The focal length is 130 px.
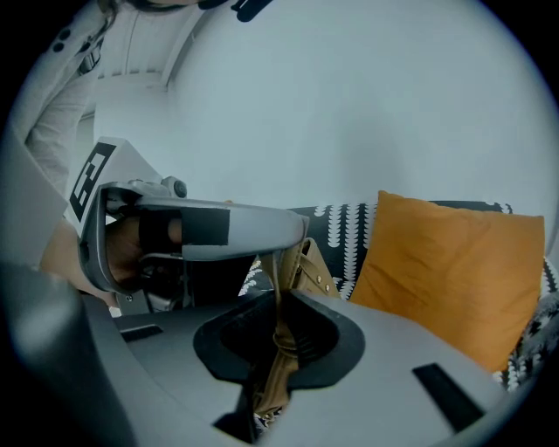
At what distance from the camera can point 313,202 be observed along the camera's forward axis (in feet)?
2.00

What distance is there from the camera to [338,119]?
40.2cm

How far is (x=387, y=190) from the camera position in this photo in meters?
0.40

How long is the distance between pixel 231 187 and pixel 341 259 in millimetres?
878

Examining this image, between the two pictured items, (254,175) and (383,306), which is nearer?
(383,306)

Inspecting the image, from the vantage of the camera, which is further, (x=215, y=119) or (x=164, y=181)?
(x=215, y=119)

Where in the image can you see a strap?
(280, 345)

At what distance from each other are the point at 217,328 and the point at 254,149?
804 millimetres

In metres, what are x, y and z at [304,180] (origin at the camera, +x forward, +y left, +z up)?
(0.592, -0.105, 0.203)

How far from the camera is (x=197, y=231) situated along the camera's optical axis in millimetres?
61

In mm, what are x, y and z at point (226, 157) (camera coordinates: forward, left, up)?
(856, 397, 480)

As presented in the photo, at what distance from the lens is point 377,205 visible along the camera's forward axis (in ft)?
1.20

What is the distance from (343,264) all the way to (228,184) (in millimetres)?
931

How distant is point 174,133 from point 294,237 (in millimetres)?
2355

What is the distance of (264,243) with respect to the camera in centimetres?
7.6

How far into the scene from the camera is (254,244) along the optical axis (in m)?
0.07

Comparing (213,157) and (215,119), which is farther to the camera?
(213,157)

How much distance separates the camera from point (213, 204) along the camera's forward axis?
6.4 cm
